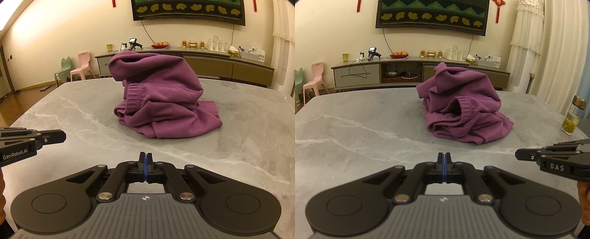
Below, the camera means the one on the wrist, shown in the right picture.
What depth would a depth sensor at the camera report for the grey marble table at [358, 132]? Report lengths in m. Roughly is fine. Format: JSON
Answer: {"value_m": 0.3}
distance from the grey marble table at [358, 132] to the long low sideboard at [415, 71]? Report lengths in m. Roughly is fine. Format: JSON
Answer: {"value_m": 1.6}
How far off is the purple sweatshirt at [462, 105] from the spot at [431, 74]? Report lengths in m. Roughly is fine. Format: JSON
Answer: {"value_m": 1.4}
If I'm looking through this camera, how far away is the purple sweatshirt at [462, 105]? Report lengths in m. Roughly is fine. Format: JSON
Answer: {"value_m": 0.3}
